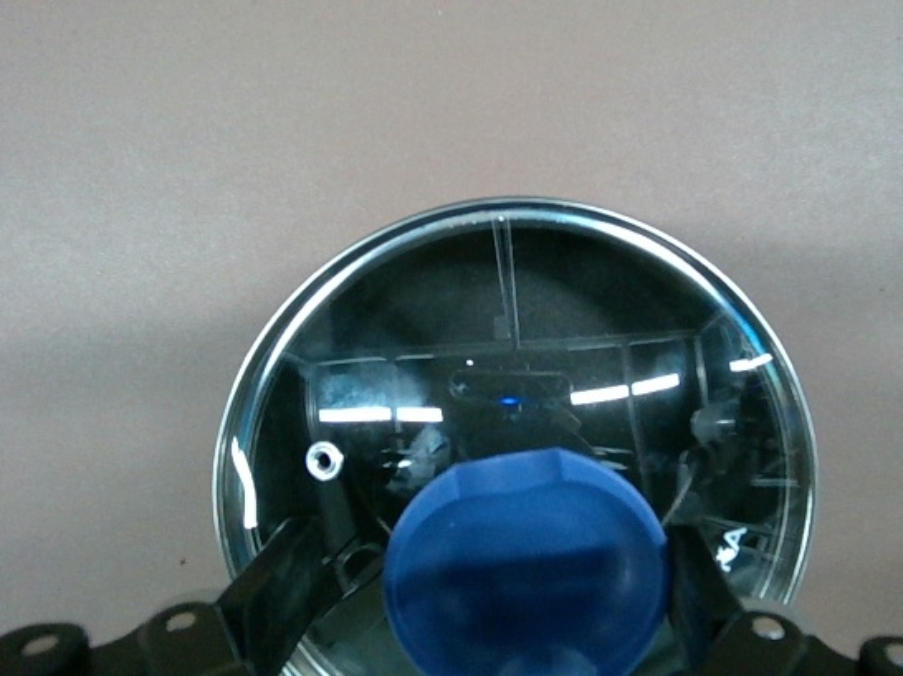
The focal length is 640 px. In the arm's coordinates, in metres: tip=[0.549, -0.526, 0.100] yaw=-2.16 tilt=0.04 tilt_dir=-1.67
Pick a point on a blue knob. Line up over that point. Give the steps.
Blue knob: pixel (526, 579)
Where the gripper would land: (494, 565)
Error right in the image ≈ 0.008 m
Error up in the image ≈ 0.006 m (measured in the arm's xy plane; from this camera angle, the point appears below the landing spot)
Image right, in the arm's axes = (cos(yaw), sin(yaw)) = (cos(-2.16), sin(-2.16)) = (-0.556, -0.831)
Image up, in the arm's axes = (-sin(yaw), cos(yaw)) = (0.831, -0.556)
Move = error right × image right + error up × image up = 0.008 × (-0.556, -0.831) + 0.006 × (0.831, -0.556) = (0.001, -0.010) m
Goal = tip + move = (0.549, -0.526) + (0.001, -0.010) = (0.550, -0.536) m
Distance to move = √(0.001² + (-0.010)²) = 0.010 m
Lined up to begin with (within 0.02 m)? 0.010 < 0.02, so yes
